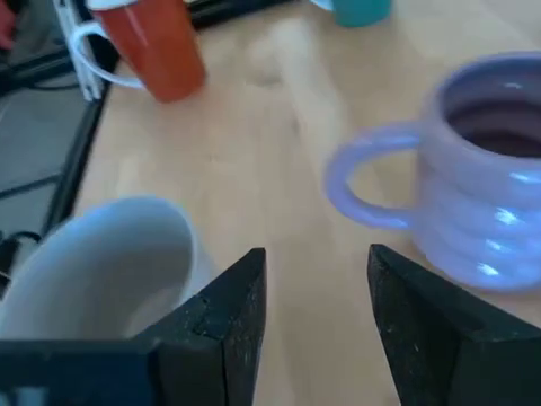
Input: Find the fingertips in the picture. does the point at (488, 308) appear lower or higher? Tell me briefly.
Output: The point at (488, 308) is lower in the picture.
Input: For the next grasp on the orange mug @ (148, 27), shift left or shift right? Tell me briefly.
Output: My answer: left.
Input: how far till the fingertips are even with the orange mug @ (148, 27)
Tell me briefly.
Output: Estimated 306 millimetres.
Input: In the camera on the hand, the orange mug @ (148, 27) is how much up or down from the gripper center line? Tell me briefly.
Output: 92 millimetres up in the tool frame.
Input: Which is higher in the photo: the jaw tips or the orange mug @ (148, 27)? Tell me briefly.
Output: In the photo, the orange mug @ (148, 27) appears higher than the jaw tips.
